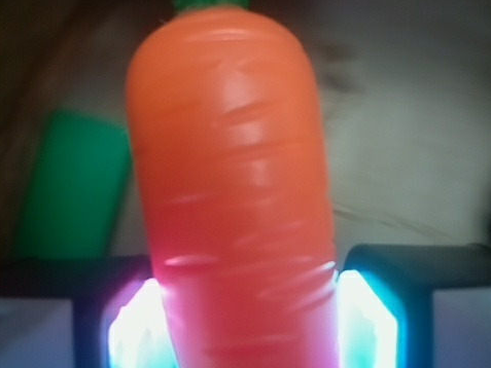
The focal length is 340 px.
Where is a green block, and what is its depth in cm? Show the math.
Location: (74, 195)
Endpoints: (31, 180), (120, 204)
Span in the image = sqrt((120 - 31)^2 + (204 - 180)^2) = 92 px
Physical span: about 3.5 cm
Depth = focal length * physical span / span in the image = 340 * 3.5 / 92 = 12.9 cm
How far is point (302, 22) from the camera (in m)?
0.127
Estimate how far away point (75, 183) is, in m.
0.122
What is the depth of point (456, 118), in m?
0.135
